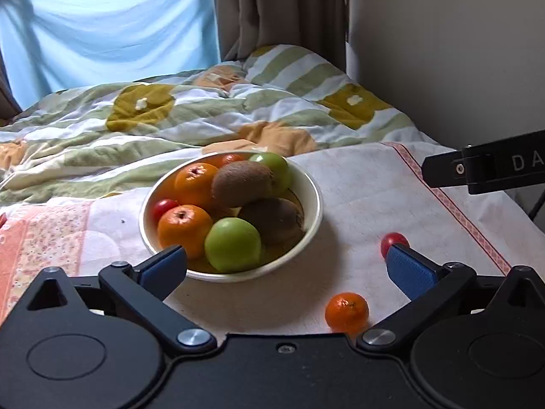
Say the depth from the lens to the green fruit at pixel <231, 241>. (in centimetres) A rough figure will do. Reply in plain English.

The green fruit at pixel <231, 241> lies at roughly 27 centimetres from the camera.

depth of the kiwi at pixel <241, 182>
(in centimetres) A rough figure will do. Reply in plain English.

Measured from the camera, the kiwi at pixel <241, 182> is 31 centimetres away.

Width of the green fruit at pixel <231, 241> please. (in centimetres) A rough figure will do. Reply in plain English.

The physical width of the green fruit at pixel <231, 241> comes out to 5 centimetres.

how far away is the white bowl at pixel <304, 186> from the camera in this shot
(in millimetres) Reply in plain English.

From the viewpoint of this photo, the white bowl at pixel <304, 186> is 370 millimetres away.

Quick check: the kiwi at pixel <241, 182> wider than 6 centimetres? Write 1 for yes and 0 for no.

0

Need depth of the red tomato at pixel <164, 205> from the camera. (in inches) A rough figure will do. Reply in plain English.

In this image, the depth of the red tomato at pixel <164, 205> is roughly 13 inches.

